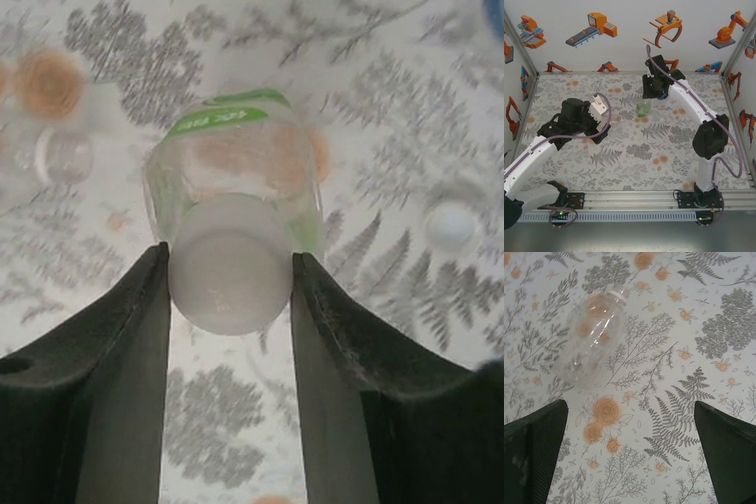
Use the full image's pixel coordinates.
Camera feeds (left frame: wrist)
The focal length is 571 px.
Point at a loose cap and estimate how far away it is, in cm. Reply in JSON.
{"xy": [449, 224], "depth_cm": 30.6}
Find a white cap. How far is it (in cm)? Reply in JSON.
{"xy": [229, 289], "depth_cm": 13.9}
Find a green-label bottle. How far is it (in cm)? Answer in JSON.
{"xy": [235, 168], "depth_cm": 18.6}
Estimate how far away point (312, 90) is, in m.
0.30
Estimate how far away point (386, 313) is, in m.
0.33
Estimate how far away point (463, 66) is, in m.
0.29
